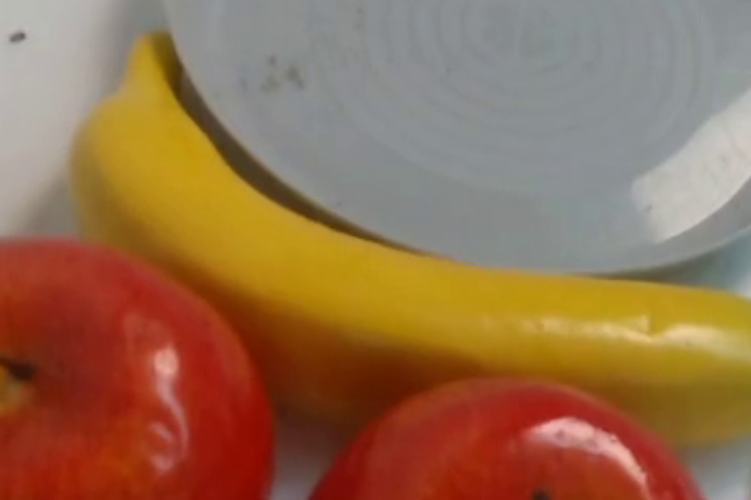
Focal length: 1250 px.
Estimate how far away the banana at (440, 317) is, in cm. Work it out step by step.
Real span ≈ 15.6 cm
Opposite edges: (73, 152), (720, 443)
Span in pixels = √((720 − 73)² + (443 − 152)²) = 709 px
Distance from the camera = focal length × real span ÷ span in pixels = 1250 × 15.6 ÷ 709 = 27.5 cm
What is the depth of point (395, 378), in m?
0.257
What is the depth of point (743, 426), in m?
0.279
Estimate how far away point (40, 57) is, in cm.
31.8
